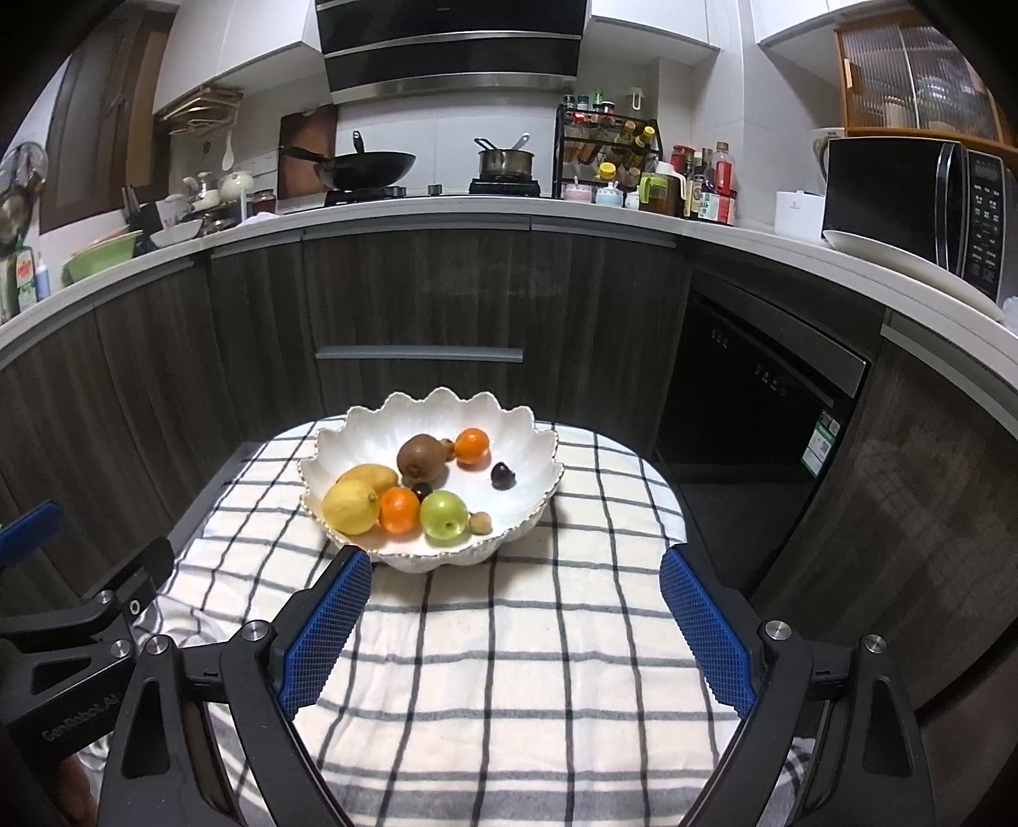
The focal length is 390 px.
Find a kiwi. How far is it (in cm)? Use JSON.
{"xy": [422, 455], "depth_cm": 43.1}
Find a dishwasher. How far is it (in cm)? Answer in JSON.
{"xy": [761, 392], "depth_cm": 56.5}
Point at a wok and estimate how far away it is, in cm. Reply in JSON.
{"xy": [362, 170], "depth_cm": 87.6}
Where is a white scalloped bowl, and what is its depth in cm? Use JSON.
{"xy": [369, 434], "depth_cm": 48.4}
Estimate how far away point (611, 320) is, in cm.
93.9
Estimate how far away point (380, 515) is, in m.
0.37
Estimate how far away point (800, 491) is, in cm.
45.8
